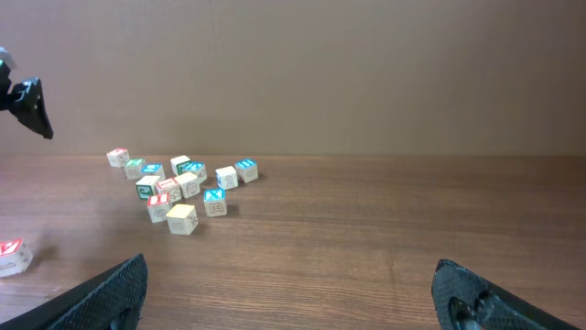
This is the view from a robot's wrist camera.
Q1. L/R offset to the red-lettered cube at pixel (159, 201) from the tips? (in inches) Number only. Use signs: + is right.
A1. -7.7

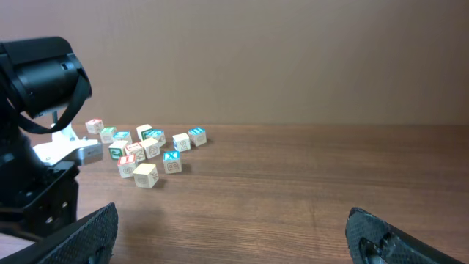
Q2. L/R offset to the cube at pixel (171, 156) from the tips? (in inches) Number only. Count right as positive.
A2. -4.5

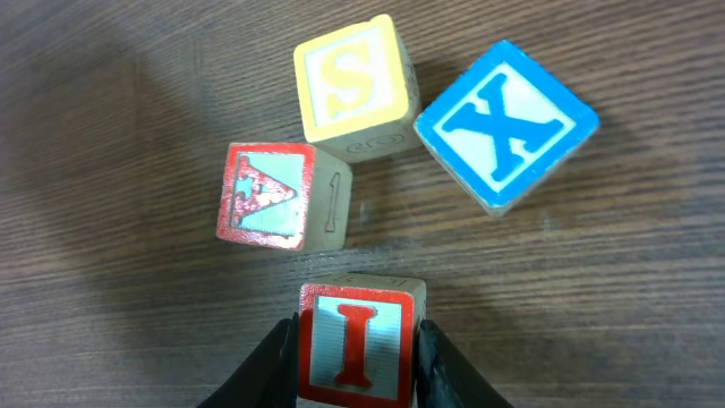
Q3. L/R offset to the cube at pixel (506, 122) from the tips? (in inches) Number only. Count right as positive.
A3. 1.3

